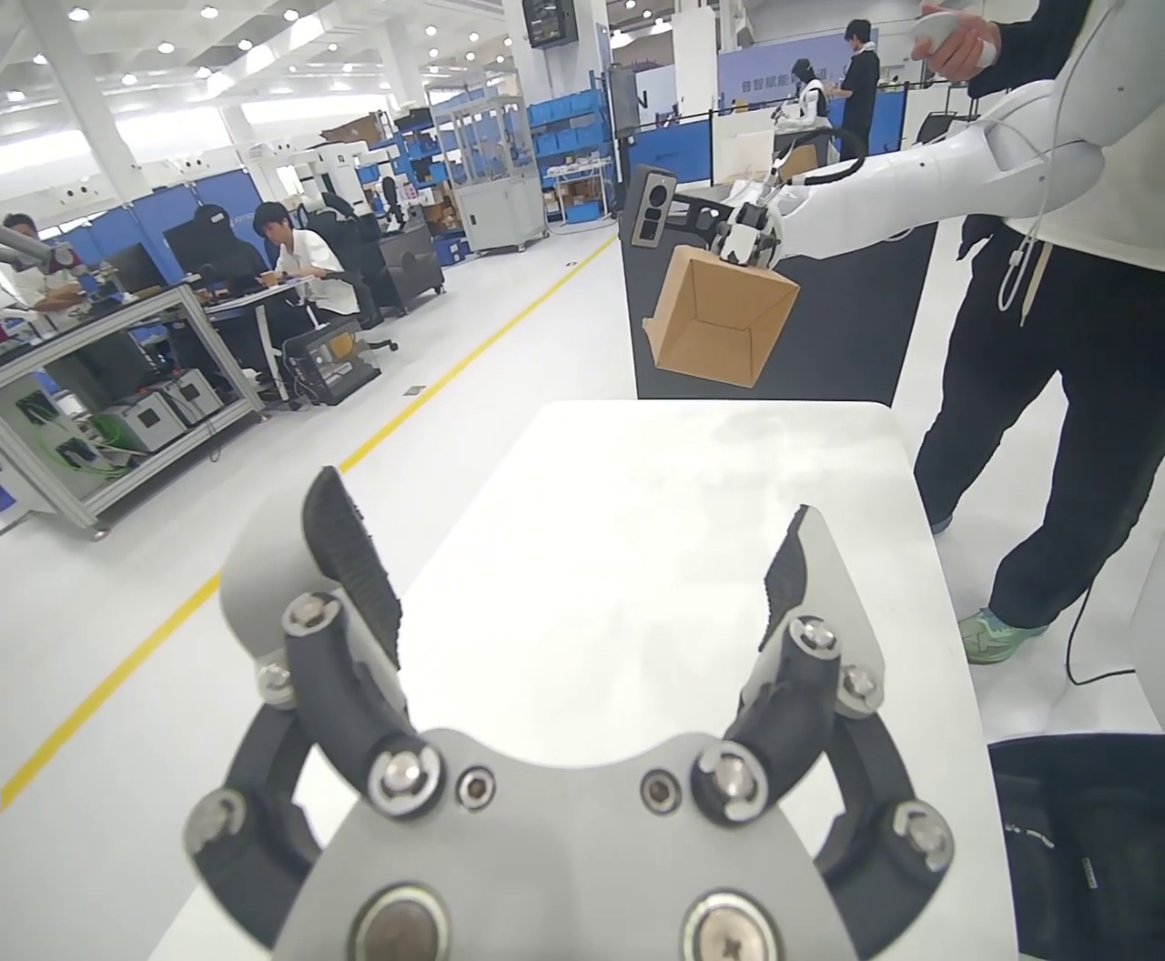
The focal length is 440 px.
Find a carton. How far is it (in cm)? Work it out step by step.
Location: (719, 313)
Opposite edges: (692, 376), (738, 268)
Span in the image = sqrt((738 - 692)^2 + (376 - 268)^2) = 117 px
Real span ≈ 8.2 cm
Depth = focal length * real span / span in the image = 440 * 8.2 / 117 = 30.8 cm
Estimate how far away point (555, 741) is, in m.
0.390
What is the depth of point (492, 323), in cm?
346.4
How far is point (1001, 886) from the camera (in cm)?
24.1
